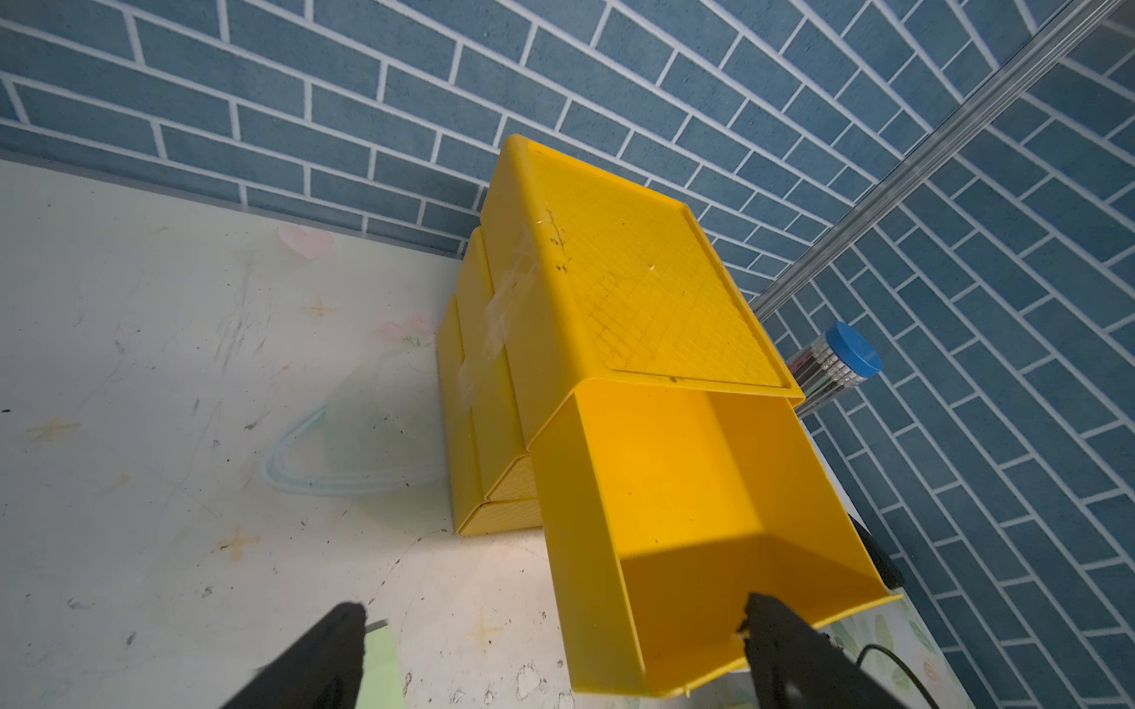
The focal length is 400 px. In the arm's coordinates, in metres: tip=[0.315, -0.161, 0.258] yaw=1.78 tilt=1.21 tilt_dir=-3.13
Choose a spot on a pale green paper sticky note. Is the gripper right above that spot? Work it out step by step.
Pale green paper sticky note: at (376, 685)
Where the gripper would land: (381, 689)
Gap right in the picture ≈ -0.004 m
Gap up in the picture ≈ 0.002 m
Picture right, in the arm's axes = (cos(yaw), sin(yaw)) = (cos(1.78), sin(1.78)) = (-0.208, 0.978)
Picture up, in the arm's axes = (-sin(yaw), cos(yaw)) = (-0.978, -0.208)
Move = gap right × picture right + gap up × picture up = -0.004 × (-0.208, 0.978) + 0.002 × (-0.978, -0.208) = (-0.001, -0.004) m
New position = tip + move = (0.315, -0.161) + (-0.001, -0.004) = (0.314, -0.165) m
Length of the move = √((-0.001)² + (-0.004)²) = 0.004 m
Lined up (within 0.02 m)? 0.004 < 0.02, so yes
